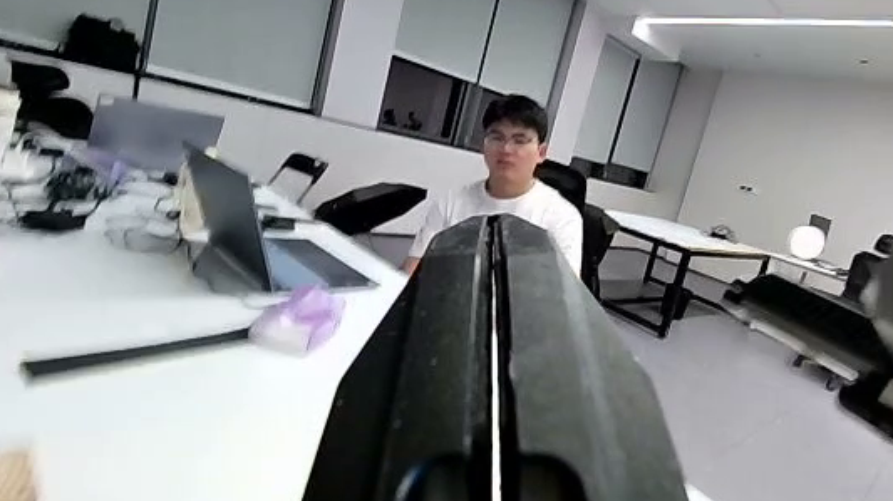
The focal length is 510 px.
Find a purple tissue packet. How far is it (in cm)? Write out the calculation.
Position in the image: (297, 325)
Endpoints: (287, 302), (316, 347)
Span in the image = √((316 − 287)² + (347 − 302)²) = 54 px
True span ≈ 8.2 cm
Distance = focal length × true span ÷ span in the image = 510 × 8.2 ÷ 54 = 77.4 cm
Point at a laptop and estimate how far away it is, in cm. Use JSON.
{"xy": [218, 188], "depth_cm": 97.8}
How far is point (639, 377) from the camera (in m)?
0.062
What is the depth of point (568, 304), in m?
0.068
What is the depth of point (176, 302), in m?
0.815
